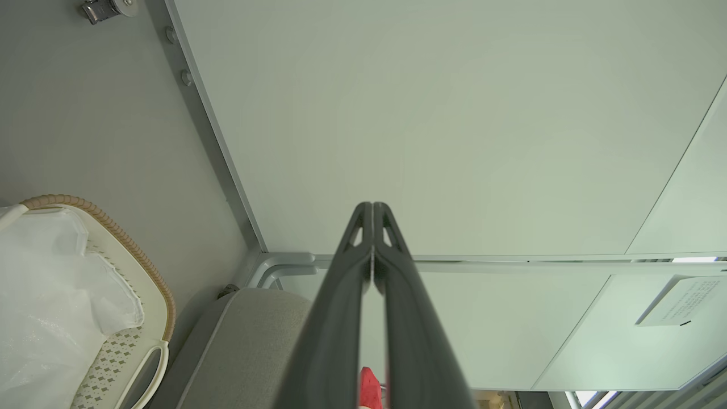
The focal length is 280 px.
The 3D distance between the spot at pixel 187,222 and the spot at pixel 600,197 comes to 101.6 cm.
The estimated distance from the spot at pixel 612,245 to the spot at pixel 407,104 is 71.4 cm.
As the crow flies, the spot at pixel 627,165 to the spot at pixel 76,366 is 109.4 cm.
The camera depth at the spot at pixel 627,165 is 61.4 cm.
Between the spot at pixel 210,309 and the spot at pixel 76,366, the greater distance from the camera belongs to the spot at pixel 210,309.
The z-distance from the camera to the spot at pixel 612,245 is 75.8 cm.
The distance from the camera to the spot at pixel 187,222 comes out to 66.4 cm.
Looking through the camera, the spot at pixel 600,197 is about 67.0 cm away.
